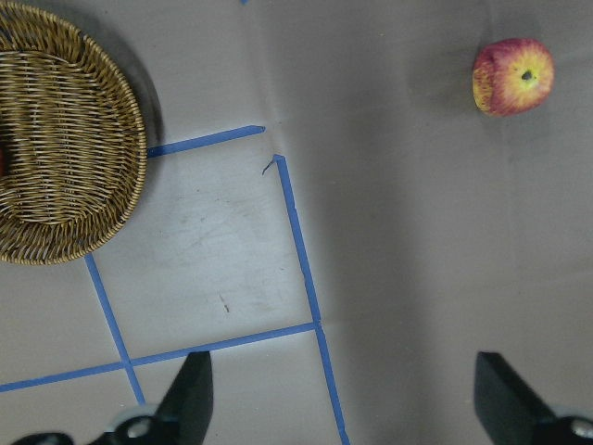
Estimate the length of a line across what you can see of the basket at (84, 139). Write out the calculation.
Physical span ≈ 22.2 cm
Edge pixels: (73, 25), (73, 259)
Apparent span = 259 − 25 = 234 px
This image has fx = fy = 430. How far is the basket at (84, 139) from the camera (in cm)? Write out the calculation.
Distance from the camera = focal length × physical span ÷ apparent span = 430 × 22.2 ÷ 234 = 40.8 cm
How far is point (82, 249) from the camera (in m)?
0.437
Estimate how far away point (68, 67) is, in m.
0.420
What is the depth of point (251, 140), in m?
0.448
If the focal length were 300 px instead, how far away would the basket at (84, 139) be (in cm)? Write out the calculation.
Distance from the camera = focal length × physical span ÷ apparent span = 300 × 22.2 ÷ 234 = 28.5 cm
